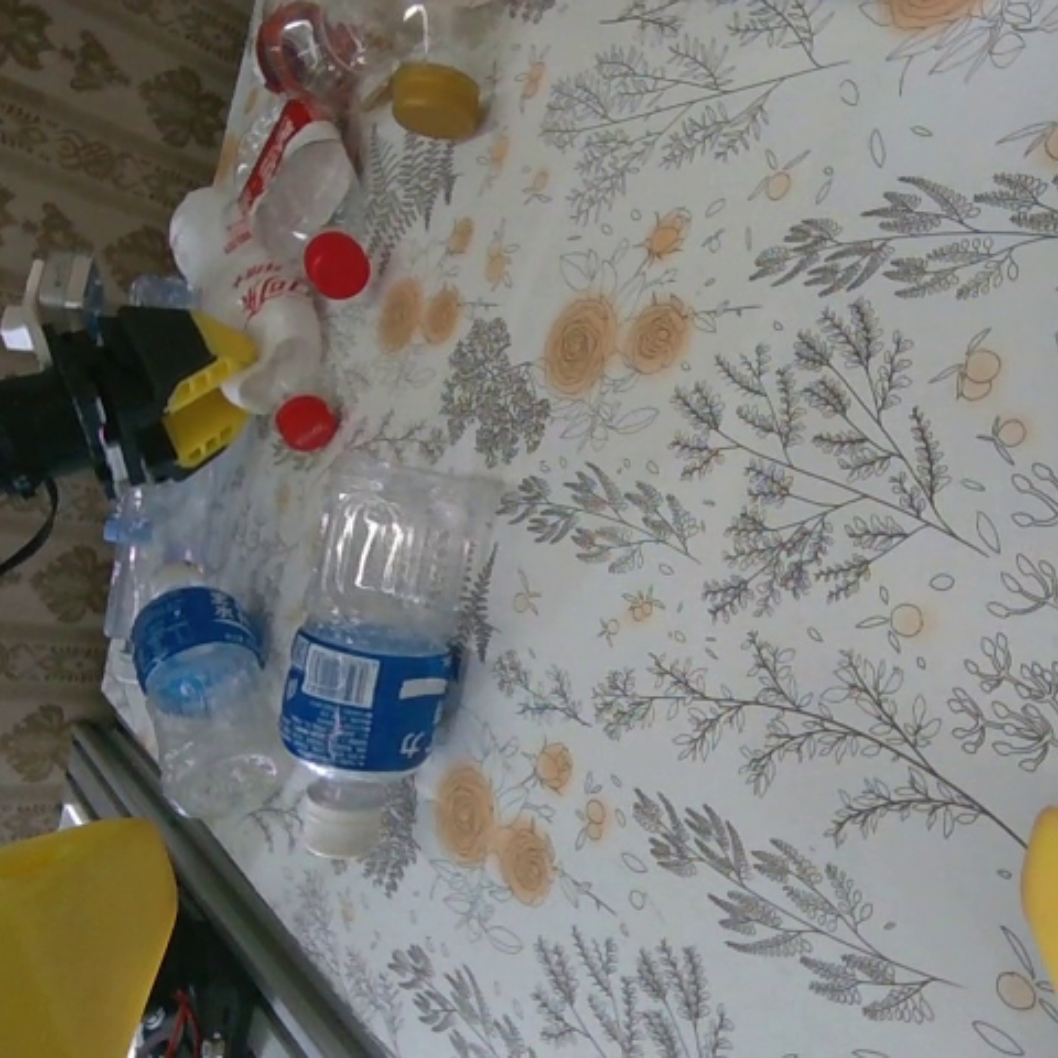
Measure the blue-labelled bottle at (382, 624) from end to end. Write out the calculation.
True size ≈ 17.5 cm
Opposite edges: (329, 856), (418, 472)
Size in pixels = √((418 - 329)² + (856 - 472)²) = 394 px
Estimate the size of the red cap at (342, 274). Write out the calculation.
True size ≈ 3.4 cm
Opposite edges: (322, 235), (353, 296)
Size in pixels = √((353 - 322)² + (296 - 235)²) = 68 px
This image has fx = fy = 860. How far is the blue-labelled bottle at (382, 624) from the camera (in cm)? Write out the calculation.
Depth = focal length · true size / size in pixels = 860 · 17.5 / 394 = 38.2 cm
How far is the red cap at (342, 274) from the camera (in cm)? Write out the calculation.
Depth = focal length · true size / size in pixels = 860 · 3.4 / 68 = 43.0 cm
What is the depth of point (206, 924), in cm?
49.2
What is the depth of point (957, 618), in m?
0.219
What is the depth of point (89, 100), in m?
0.695
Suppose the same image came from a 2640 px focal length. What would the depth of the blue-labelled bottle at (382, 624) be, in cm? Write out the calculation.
Depth = focal length · true size / size in pixels = 2640 · 17.5 / 394 = 117.3 cm
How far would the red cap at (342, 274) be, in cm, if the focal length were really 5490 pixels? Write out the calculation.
Depth = focal length · true size / size in pixels = 5490 · 3.4 / 68 = 274.5 cm
